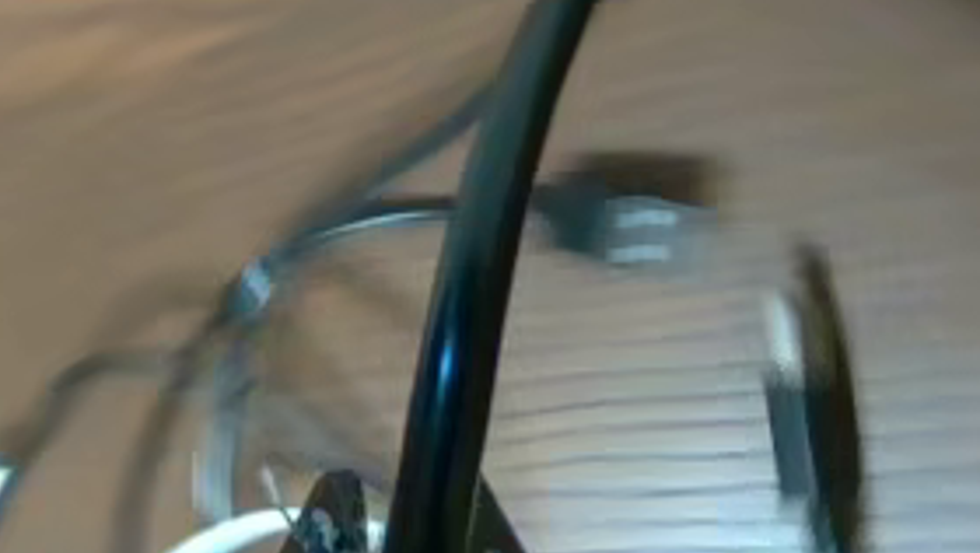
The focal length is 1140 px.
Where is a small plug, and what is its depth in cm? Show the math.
Pixel: (628, 208)
Edge pixels: (540, 213), (712, 213)
Size in pixels = 712 − 540 = 172 px
Real size ≈ 3.1 cm
Distance from the camera = focal length × real size ÷ size in pixels = 1140 × 3.1 ÷ 172 = 20.5 cm
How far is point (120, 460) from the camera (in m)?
0.271
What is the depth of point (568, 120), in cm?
21.0
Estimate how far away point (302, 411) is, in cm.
24.2
